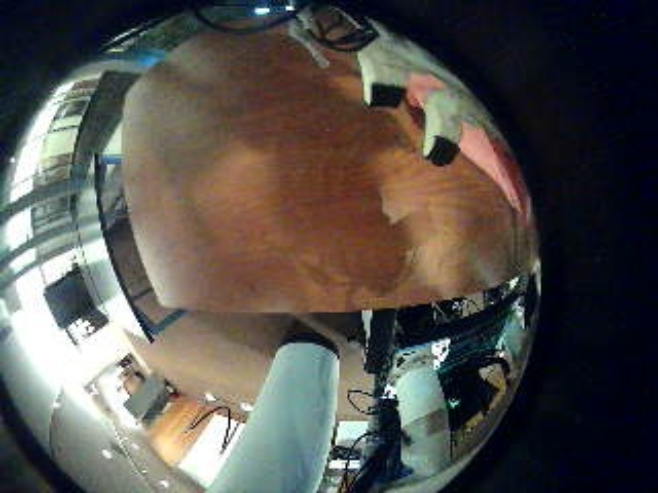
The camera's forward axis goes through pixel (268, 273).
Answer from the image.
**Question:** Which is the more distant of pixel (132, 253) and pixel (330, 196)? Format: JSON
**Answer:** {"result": "pixel (132, 253)"}

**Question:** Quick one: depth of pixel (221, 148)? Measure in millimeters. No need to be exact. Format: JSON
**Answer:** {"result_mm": 139}

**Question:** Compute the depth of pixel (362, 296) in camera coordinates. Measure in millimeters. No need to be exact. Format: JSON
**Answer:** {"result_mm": 151}

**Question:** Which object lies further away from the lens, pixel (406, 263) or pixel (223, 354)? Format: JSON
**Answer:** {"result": "pixel (223, 354)"}

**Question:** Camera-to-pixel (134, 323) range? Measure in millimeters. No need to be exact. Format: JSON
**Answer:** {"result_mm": 490}

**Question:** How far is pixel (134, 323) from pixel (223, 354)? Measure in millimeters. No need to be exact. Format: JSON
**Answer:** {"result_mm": 1465}

